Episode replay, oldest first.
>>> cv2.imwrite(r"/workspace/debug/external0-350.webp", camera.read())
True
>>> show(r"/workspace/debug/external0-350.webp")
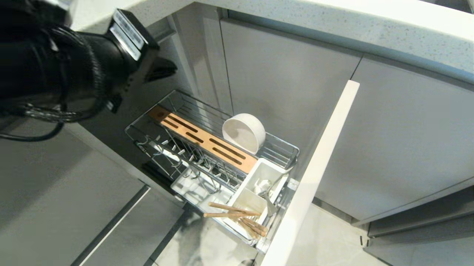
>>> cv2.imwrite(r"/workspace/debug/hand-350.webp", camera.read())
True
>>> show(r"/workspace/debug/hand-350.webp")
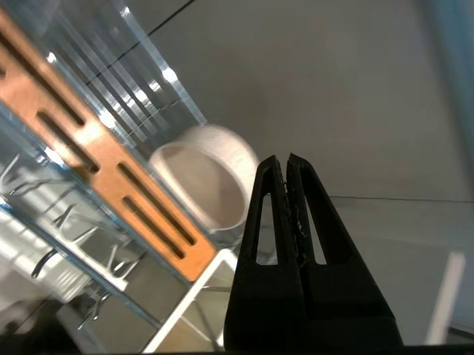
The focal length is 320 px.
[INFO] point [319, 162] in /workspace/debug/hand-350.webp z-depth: 15.3 inches.
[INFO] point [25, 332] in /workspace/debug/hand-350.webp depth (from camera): 28.9 inches.
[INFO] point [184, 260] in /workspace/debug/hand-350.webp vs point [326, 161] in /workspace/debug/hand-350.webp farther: Point [326, 161] in /workspace/debug/hand-350.webp.
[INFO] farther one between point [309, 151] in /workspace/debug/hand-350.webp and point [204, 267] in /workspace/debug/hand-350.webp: Point [309, 151] in /workspace/debug/hand-350.webp.
